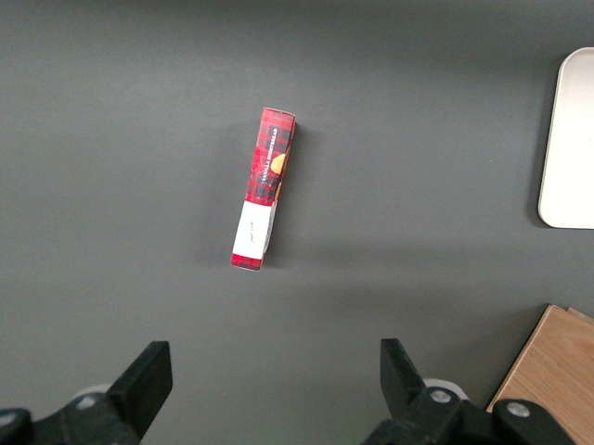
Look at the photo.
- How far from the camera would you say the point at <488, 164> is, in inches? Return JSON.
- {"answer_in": 21.4}
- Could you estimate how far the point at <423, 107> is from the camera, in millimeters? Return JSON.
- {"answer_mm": 527}
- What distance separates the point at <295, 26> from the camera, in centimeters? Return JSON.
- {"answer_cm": 50.4}
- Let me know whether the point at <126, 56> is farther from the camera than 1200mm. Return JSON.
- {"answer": false}
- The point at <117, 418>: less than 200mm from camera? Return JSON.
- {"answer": true}
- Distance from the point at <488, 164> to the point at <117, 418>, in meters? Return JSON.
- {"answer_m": 0.581}
